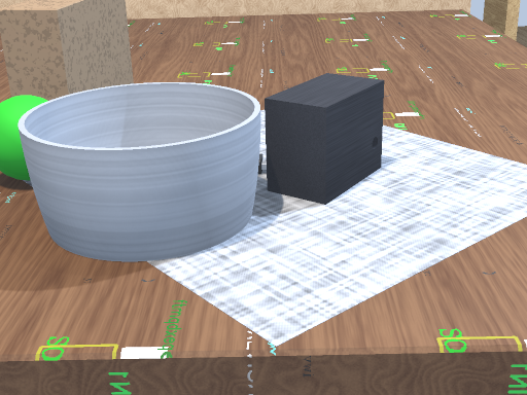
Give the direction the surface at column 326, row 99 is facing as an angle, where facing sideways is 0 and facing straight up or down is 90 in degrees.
90

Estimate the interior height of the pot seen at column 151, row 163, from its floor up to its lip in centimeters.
6

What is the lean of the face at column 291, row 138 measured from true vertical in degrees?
0

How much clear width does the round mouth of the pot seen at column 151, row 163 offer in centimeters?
13

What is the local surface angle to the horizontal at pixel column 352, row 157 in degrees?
90

